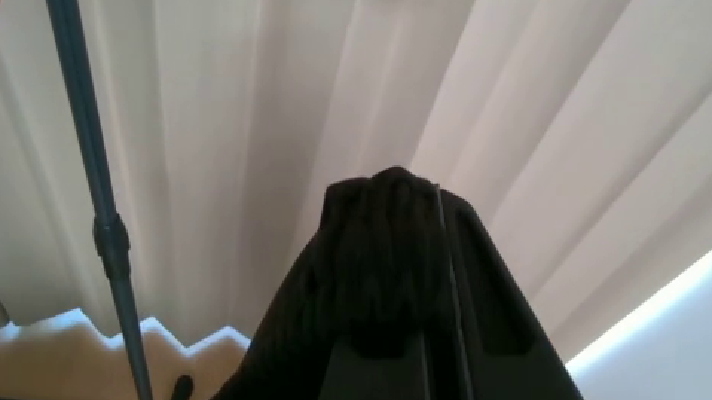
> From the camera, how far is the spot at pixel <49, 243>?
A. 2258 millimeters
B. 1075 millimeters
B
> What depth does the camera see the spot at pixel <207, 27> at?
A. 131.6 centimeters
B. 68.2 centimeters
B
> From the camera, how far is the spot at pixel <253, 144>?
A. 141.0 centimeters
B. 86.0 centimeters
B
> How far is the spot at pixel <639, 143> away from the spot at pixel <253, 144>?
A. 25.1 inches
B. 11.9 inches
A
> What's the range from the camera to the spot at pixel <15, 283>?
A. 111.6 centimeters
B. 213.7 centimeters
A
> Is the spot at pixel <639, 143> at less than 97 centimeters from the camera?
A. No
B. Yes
B
